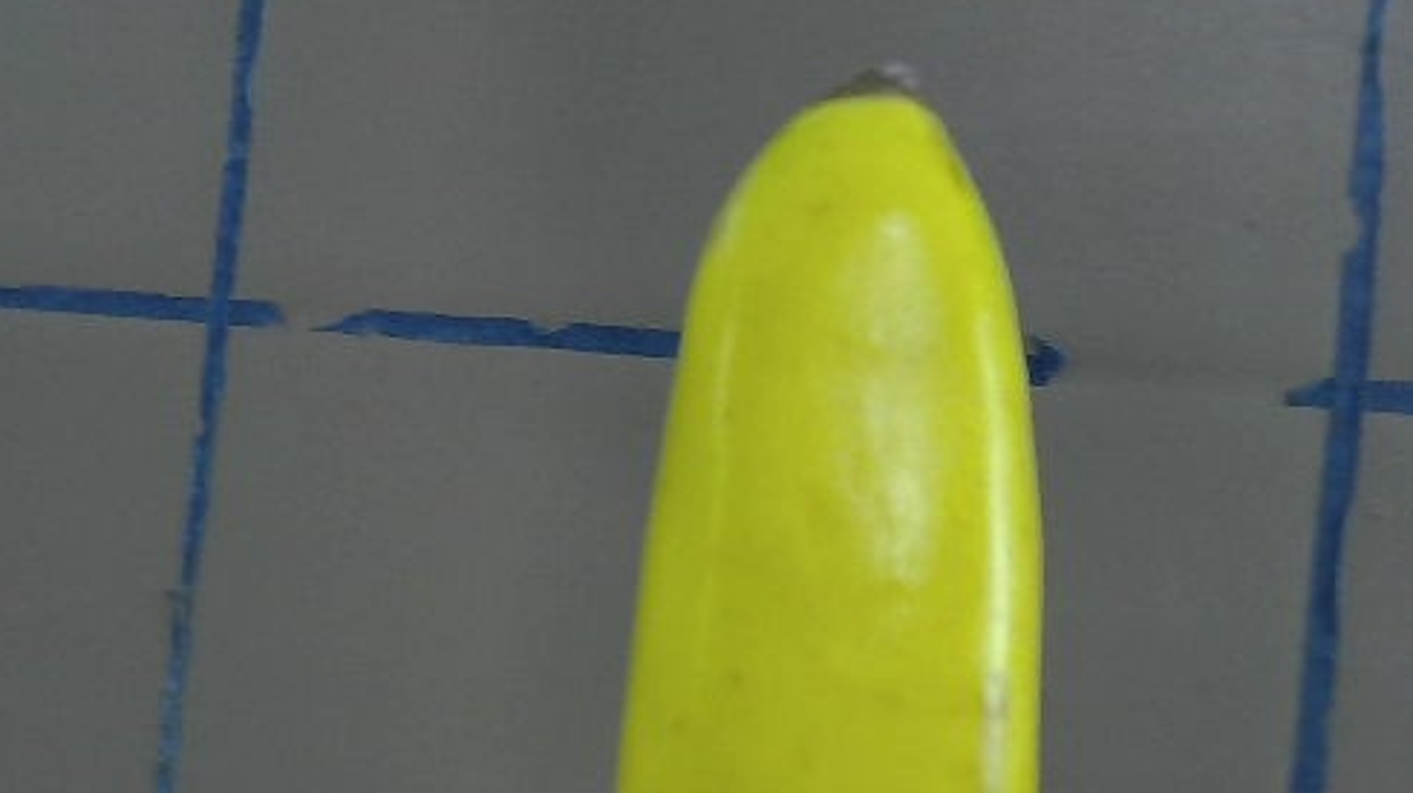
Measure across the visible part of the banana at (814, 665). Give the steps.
Actual size ≈ 4.0 cm
Edge pixels: (632, 658), (1035, 674)
Size in pixels = √((1035 − 632)² + (674 − 658)²) = 403 px
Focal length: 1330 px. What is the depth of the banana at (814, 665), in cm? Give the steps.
Depth = focal length × actual size ÷ size in pixels = 1330 × 4.0 ÷ 403 = 13.2 cm
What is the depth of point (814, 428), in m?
0.129
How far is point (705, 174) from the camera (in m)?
0.468
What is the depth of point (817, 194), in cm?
13.9
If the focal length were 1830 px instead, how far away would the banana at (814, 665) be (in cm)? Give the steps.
Depth = focal length × actual size ÷ size in pixels = 1830 × 4.0 ÷ 403 = 18.2 cm
